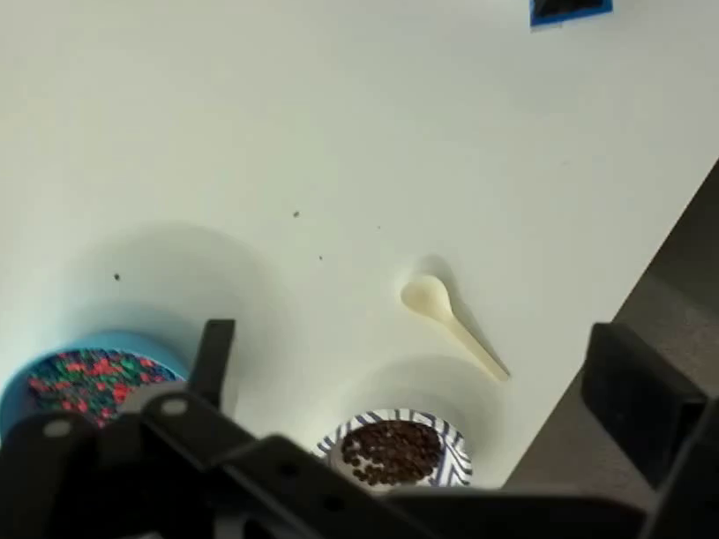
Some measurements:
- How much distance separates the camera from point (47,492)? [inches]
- Estimated at 3.4 in.
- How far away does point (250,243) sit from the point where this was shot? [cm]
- Around 51.2 cm.
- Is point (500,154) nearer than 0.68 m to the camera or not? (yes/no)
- yes
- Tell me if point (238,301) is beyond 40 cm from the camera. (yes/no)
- yes
